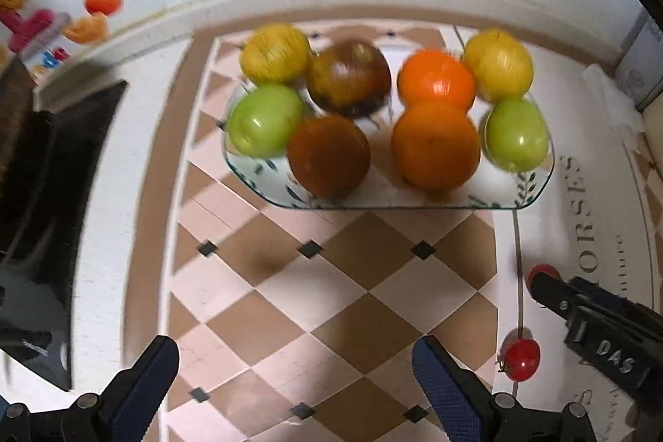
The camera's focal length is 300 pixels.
depth order the fruit plate at x=491, y=189 vs the orange at x=435, y=143 - farther: fruit plate
the brownish-red fruit at x=328, y=151 width (real) (mm): 51
